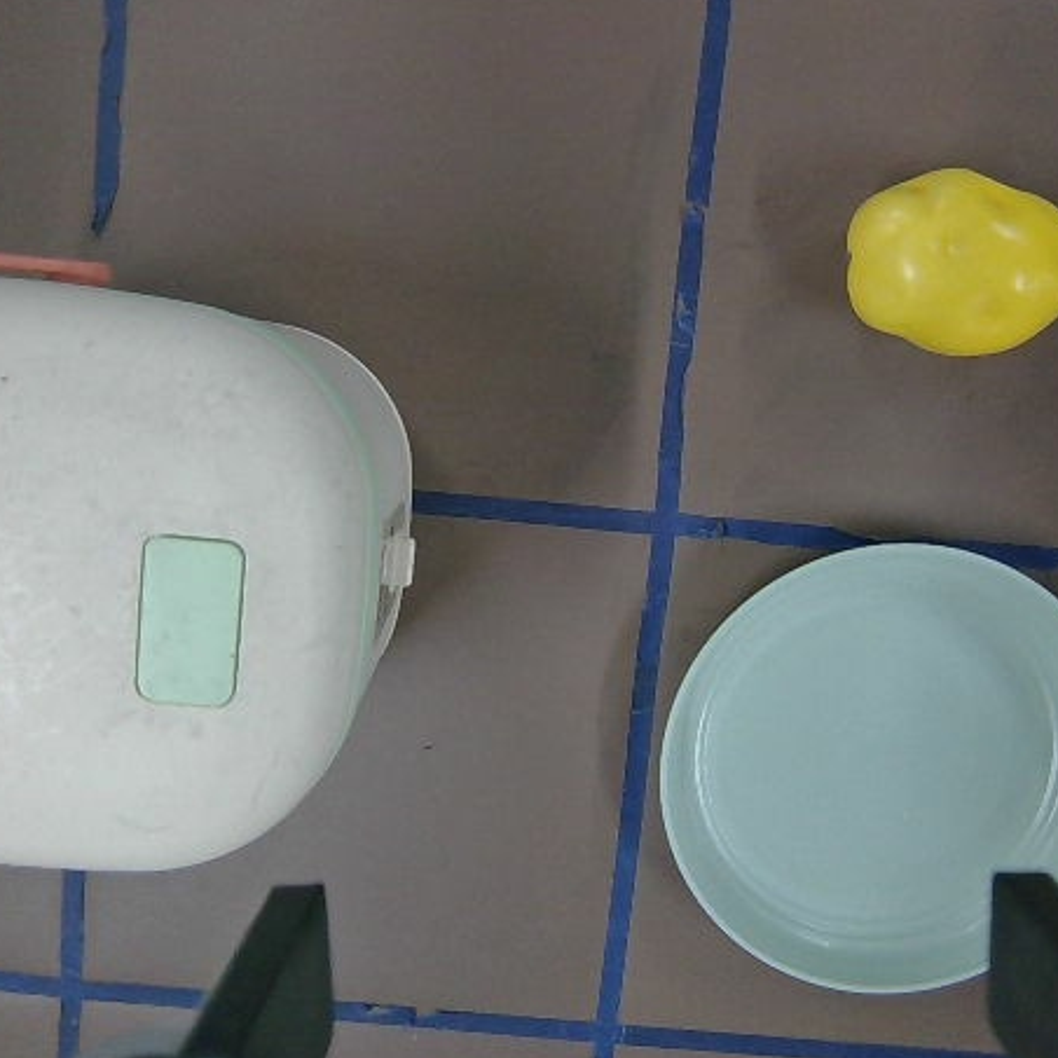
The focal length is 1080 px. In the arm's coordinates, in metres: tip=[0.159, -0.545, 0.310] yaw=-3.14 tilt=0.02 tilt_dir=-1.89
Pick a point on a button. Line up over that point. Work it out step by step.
Button: pixel (188, 576)
Spot straight below the gripper: (598, 586)
Error right in the image ≈ -0.110 m
Error up in the image ≈ 0.032 m
Image right, in the arm's axes = (cos(yaw), sin(yaw)) = (cos(-3.14), sin(-3.14)) = (-1.000, -0.002)
Image up, in the arm's axes = (-sin(yaw), cos(yaw)) = (0.002, -1.000)
Move = error right * image right + error up * image up = -0.110 * (-1.000, -0.002) + 0.032 * (0.002, -1.000) = (0.110, -0.032) m
Goal = tip + move = (0.159, -0.545) + (0.110, -0.032) = (0.269, -0.577) m
Distance to move = sqrt(0.110^2 + (-0.032)^2) = 0.115 m
Lined up before moving (within 0.02 m)? 0.115 >= 0.02, so no
